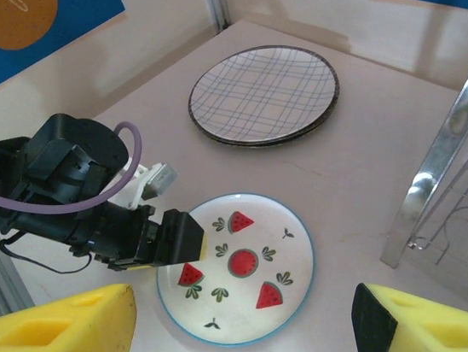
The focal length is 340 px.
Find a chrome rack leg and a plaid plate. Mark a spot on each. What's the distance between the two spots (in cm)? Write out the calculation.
Chrome rack leg: pixel (447, 165), depth ≈ 27.8 cm
Plaid plate: pixel (263, 94), depth ≈ 59.6 cm
Difference across the image ≈ 19.2 cm
Depth difference = 59.6 - 27.8 = 31.8 cm
Distance = sqrt(difference across the image^2 + depth difference^2) = sqrt(19.2^2 + 31.8^2) = 37.1 cm
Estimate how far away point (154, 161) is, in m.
0.588
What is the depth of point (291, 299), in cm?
40.2
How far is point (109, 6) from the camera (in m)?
0.676
